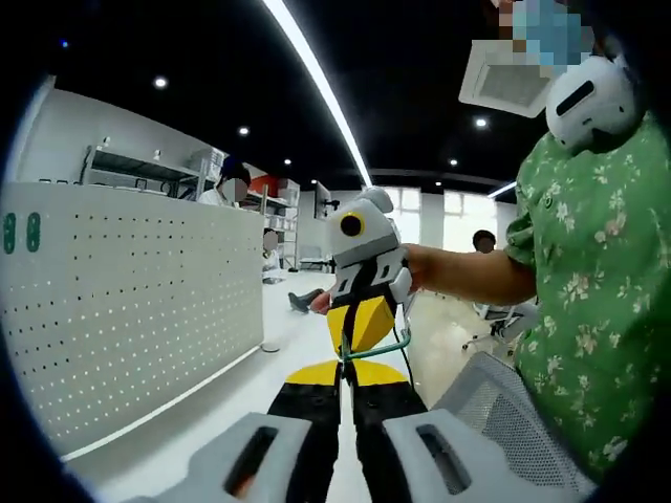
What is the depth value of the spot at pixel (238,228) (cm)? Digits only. 46.7
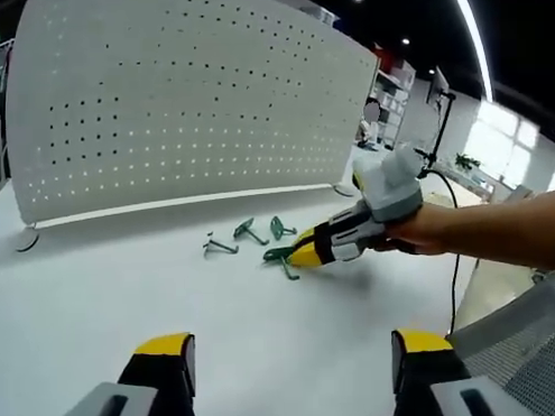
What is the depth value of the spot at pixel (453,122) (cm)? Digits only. 413.5
